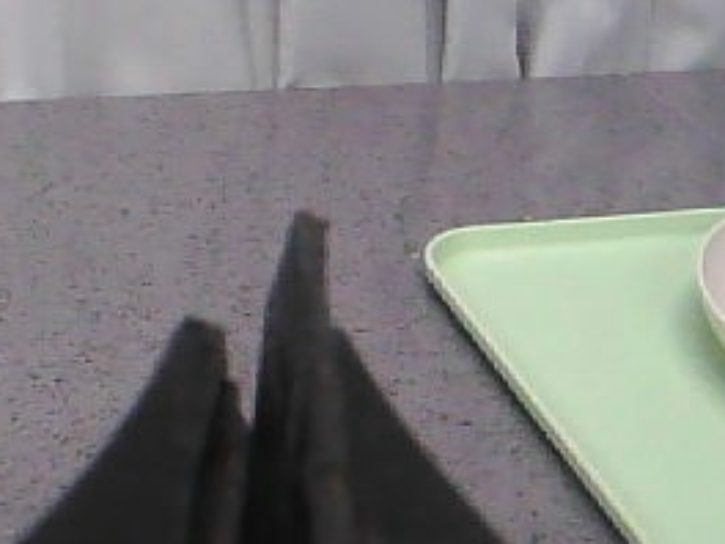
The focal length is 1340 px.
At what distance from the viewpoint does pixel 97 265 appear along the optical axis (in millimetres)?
594

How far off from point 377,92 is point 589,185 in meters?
0.17

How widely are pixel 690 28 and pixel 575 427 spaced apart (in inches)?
18.39

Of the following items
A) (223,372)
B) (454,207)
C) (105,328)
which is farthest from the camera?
(454,207)

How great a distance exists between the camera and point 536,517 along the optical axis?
460 mm

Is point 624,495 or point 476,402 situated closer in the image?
point 624,495

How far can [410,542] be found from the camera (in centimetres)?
8.5

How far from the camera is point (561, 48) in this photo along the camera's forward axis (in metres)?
0.87

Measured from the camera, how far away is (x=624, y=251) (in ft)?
2.09

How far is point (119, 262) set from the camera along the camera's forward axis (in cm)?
59.8

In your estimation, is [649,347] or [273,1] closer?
[649,347]

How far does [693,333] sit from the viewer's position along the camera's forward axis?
22.44 inches

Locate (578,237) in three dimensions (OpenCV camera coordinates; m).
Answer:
(0.100, -0.017, 0.638)

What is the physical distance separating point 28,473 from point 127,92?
0.38 metres

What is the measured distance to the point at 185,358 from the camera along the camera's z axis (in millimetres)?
115

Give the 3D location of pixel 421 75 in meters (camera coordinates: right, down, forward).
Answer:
(0.038, -0.124, 0.846)

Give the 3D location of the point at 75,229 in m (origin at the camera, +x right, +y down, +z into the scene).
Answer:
(-0.135, -0.020, 0.626)

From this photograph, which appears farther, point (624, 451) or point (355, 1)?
point (355, 1)

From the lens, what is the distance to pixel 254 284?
58.9 centimetres

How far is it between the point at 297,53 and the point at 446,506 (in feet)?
2.41

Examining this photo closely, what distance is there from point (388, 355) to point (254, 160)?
20.7 centimetres

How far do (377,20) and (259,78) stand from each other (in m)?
0.08

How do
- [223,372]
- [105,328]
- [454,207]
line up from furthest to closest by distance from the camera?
[454,207], [105,328], [223,372]
